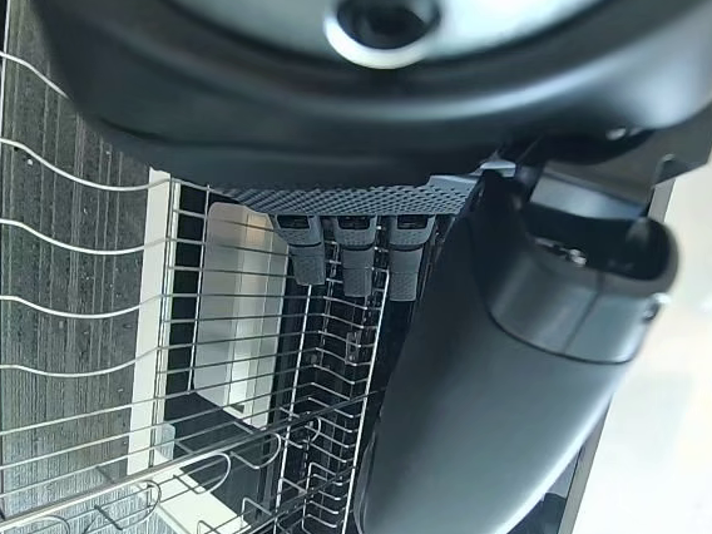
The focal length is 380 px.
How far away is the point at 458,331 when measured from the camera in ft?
0.21

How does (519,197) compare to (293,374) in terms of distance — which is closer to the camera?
(519,197)

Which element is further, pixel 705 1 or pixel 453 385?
pixel 453 385

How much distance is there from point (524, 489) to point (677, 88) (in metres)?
0.07

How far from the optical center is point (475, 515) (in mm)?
76

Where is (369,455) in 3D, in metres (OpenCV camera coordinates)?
(0.003, 0.045, 0.089)

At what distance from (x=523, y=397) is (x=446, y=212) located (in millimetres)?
65

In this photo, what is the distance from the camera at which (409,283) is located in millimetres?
176

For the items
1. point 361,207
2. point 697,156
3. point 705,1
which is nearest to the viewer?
point 705,1

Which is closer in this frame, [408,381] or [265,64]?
[265,64]

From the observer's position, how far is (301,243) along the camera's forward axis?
147mm

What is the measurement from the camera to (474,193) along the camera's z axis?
0.215 feet

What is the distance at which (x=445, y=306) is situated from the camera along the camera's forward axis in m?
0.07

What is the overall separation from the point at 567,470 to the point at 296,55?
0.33 m

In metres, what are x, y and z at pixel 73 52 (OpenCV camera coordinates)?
(-0.036, -0.027, 0.052)

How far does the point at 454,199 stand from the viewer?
0.10 m

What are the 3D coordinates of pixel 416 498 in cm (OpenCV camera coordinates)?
(1.3, 4.9, 7.8)

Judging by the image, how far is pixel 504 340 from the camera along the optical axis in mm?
60

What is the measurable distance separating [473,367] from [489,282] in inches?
0.61

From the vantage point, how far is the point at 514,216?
58 mm

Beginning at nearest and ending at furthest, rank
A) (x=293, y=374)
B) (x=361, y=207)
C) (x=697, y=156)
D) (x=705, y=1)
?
(x=705, y=1) → (x=697, y=156) → (x=361, y=207) → (x=293, y=374)

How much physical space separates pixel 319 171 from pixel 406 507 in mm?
71
